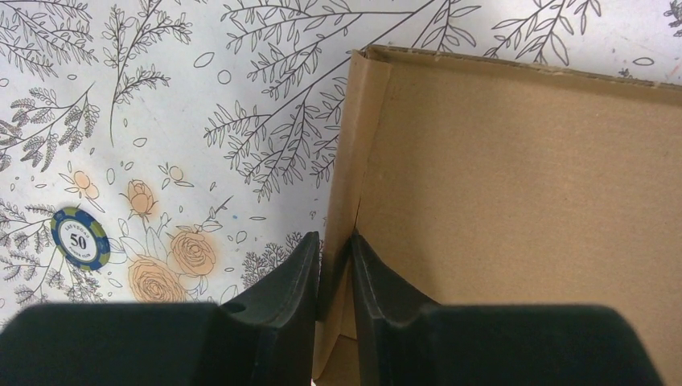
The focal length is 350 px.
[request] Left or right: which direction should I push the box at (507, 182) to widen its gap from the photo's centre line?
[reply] right
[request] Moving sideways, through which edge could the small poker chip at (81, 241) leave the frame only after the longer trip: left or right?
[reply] right
